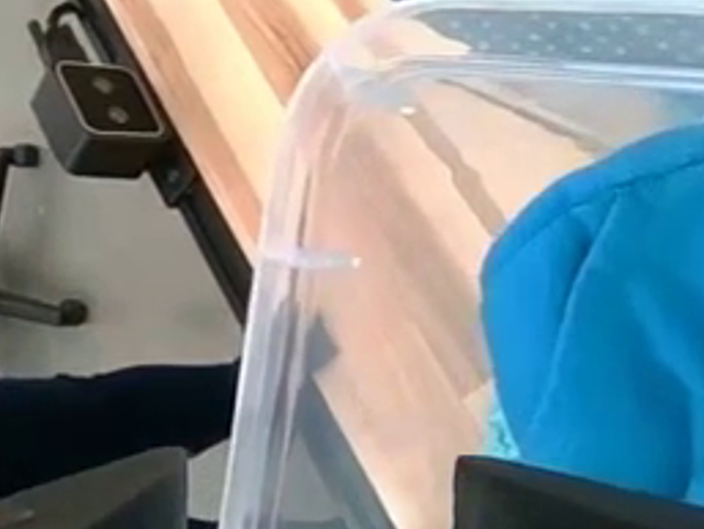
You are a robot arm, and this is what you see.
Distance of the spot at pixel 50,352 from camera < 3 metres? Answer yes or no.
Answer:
Yes.
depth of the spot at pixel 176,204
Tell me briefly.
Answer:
0.416 metres, roughly.
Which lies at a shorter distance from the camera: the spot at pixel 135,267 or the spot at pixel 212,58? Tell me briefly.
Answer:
The spot at pixel 212,58 is closer to the camera.
